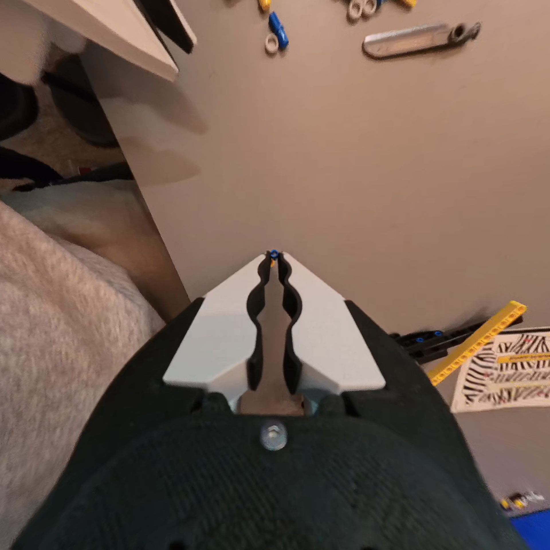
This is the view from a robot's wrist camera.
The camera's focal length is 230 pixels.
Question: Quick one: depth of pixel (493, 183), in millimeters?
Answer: 169

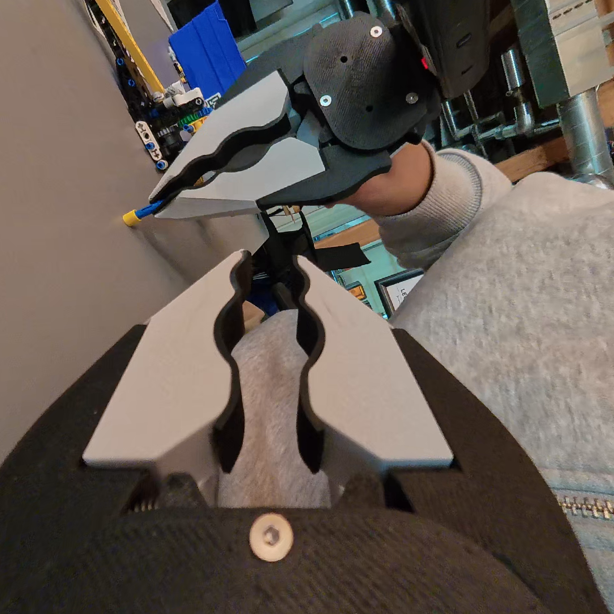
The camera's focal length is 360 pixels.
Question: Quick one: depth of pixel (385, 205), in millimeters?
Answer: 248

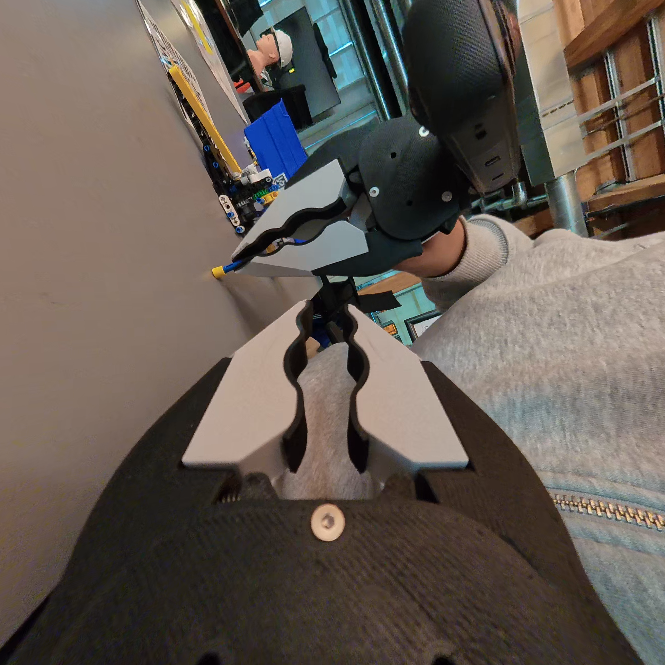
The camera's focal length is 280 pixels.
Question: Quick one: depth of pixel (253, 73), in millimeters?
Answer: 2356

